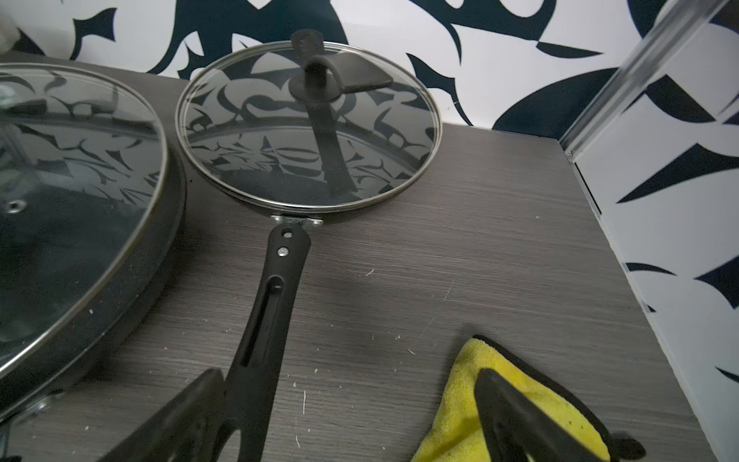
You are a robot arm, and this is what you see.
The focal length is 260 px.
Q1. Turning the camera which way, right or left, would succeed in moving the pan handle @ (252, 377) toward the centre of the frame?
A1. left

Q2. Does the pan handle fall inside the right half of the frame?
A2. no

